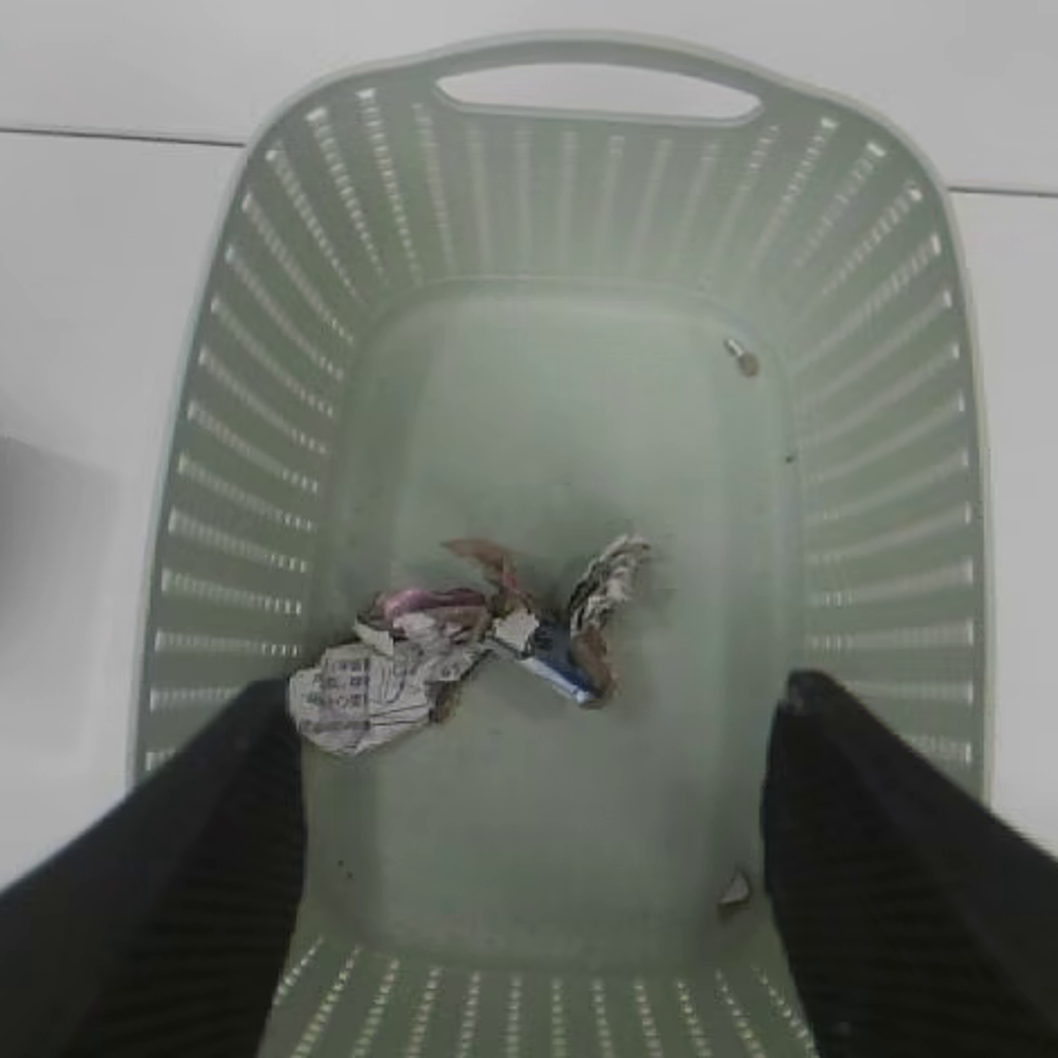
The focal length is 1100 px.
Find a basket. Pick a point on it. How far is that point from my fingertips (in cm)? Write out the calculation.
Where the fingertips would meet: at (528, 706), depth: about 12.1 cm
Basket: at (472, 315), depth: about 31.1 cm
Forward = object depth - fingertip depth = 31.1 - 12.1 = 19.0 cm
Right of the fingertips: about -1.8 cm
Down from the fingertips: about -7.1 cm
Distance = sqrt(forward^2 + right^2 + down^2) = sqrt(19.0^2 + (-1.8)^2 + (-7.1)^2) = 20.4 cm
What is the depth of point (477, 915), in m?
0.280
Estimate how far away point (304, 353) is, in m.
0.271
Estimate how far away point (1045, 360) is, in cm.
31.4
